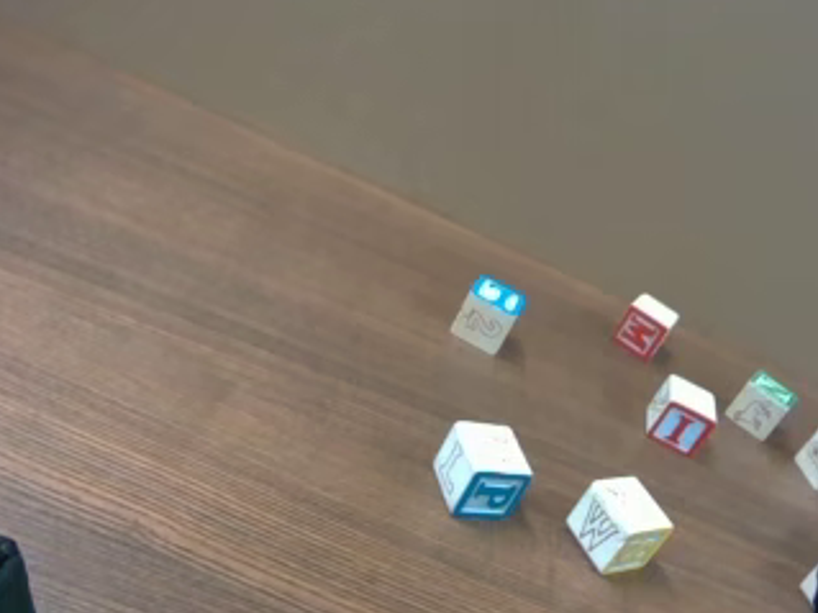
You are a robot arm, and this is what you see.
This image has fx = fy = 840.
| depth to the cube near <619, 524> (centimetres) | 36.5 |
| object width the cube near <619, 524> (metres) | 0.037 |
